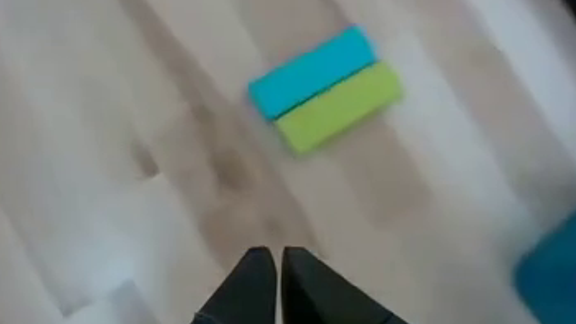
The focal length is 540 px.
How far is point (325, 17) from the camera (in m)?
0.329
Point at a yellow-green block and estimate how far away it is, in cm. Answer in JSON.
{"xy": [331, 112], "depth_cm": 30.7}
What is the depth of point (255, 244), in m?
0.309
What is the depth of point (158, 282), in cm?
30.4
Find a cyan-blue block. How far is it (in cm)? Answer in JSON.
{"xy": [343, 56], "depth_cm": 31.2}
